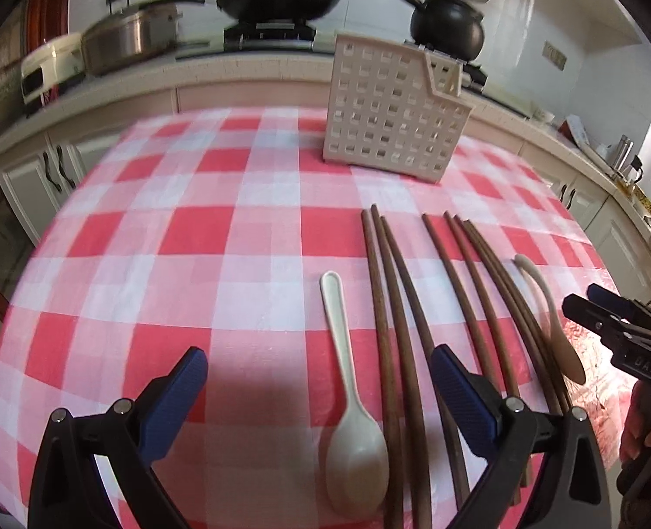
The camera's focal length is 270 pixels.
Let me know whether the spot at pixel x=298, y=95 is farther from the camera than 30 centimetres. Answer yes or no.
Yes.
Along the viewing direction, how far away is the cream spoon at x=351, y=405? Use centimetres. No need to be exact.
12 centimetres.
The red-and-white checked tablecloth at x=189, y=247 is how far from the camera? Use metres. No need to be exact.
0.19 metres.
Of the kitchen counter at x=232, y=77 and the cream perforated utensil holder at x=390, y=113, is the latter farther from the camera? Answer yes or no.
No.
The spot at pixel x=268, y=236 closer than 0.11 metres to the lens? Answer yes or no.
No.
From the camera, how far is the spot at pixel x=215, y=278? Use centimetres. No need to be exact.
17 centimetres.
